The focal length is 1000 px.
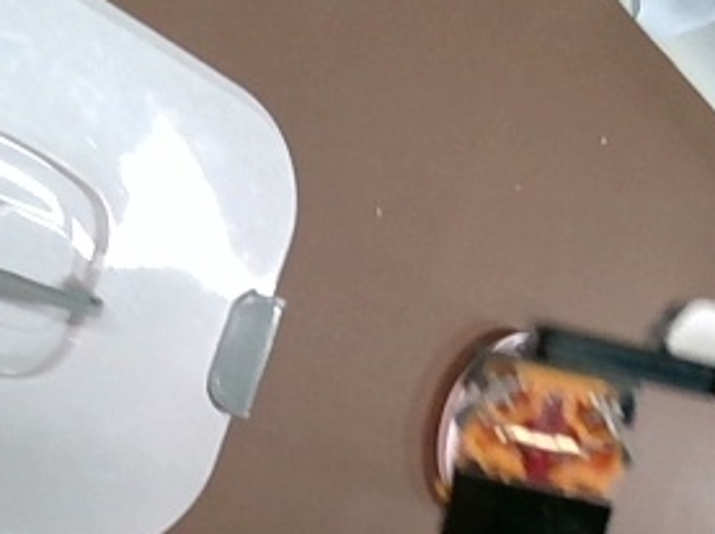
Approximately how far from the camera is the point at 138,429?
1.552 feet

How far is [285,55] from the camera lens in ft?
2.279

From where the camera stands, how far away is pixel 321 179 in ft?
2.389

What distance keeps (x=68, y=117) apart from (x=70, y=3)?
45 mm

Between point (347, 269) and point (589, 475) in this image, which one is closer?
point (589, 475)

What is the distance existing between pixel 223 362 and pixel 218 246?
0.187ft

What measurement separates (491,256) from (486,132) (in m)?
0.104

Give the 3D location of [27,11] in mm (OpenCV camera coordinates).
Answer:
(-132, -100, 420)

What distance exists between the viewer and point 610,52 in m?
0.946

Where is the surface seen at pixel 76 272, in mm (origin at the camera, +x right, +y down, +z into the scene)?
(-123, 3, 445)

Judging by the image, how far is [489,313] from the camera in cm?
87.8

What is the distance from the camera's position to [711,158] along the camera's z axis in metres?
1.097

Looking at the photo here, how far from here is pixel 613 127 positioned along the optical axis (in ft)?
3.160

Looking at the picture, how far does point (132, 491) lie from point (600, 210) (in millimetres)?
623

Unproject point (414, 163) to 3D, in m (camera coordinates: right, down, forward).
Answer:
(0.044, -0.077, 0.790)

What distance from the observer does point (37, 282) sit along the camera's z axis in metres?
0.430

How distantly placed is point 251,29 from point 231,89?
193 millimetres

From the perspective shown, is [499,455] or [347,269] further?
[347,269]

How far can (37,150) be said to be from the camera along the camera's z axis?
429mm

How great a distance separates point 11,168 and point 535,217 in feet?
1.858
